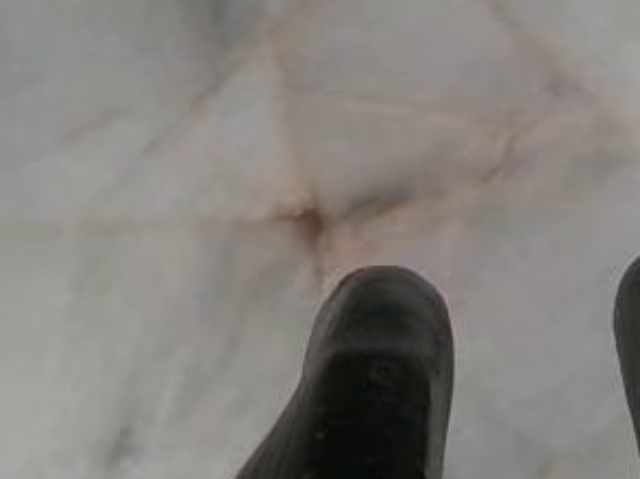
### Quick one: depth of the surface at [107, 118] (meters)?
0.696m

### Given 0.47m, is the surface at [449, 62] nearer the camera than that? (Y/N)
N

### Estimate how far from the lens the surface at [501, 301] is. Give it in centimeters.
65.1cm

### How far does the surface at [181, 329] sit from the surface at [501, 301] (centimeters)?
23.7cm

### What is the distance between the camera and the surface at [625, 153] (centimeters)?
65.2cm

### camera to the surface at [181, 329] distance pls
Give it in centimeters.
67.4cm

